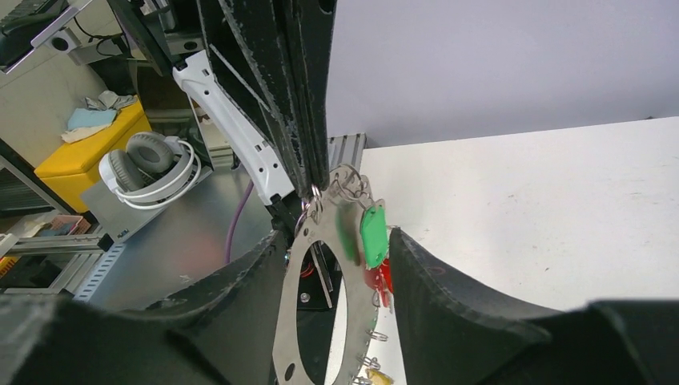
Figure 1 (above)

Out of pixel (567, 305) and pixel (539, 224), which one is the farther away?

pixel (539, 224)

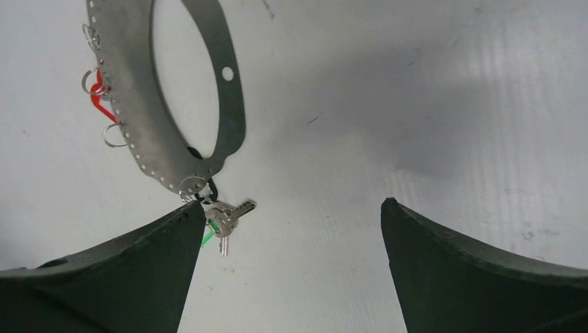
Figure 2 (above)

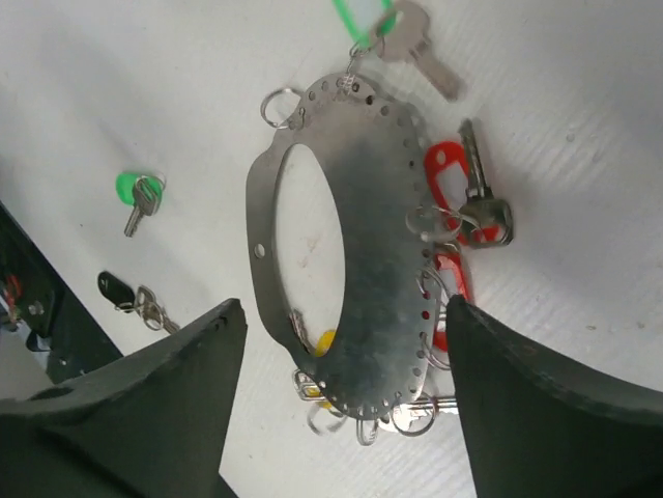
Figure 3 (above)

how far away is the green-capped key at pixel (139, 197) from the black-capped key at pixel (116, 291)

3.4 inches

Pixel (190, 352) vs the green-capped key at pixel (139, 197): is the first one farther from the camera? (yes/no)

no

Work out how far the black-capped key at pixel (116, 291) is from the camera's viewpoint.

13.9 inches

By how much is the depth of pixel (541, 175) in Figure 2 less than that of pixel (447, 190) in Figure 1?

17.0 inches

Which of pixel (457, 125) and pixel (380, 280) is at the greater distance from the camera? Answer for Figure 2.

pixel (380, 280)

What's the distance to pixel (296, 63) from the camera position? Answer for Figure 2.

6.9 inches

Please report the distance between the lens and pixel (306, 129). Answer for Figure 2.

7.4 inches

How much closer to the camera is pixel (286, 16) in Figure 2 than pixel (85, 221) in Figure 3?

7.8 inches

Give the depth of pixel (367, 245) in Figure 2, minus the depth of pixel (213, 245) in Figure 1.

-16.7 inches

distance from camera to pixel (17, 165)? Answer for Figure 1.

79.7 inches

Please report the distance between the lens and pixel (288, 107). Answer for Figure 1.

5.4 inches

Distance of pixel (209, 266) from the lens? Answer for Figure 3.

11.5 inches

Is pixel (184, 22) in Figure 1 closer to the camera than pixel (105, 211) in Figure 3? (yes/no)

yes

